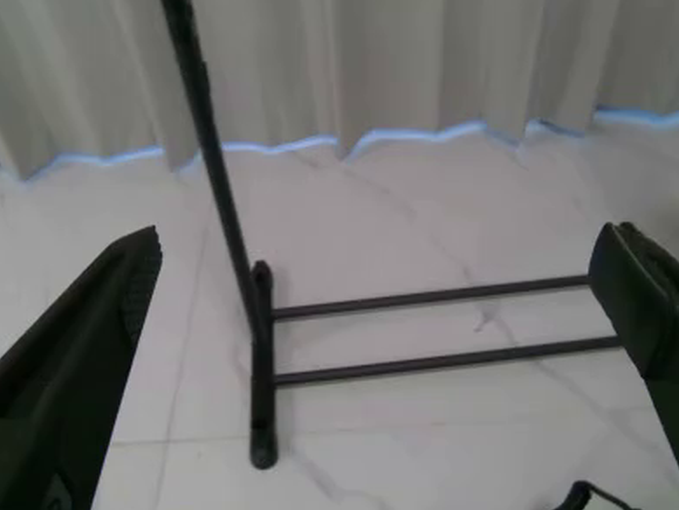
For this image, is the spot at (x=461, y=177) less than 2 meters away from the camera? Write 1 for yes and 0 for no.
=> 1
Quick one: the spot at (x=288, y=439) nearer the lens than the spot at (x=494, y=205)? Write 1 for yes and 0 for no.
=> 1
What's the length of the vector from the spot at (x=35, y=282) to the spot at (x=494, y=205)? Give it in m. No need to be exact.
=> 1.0 meters
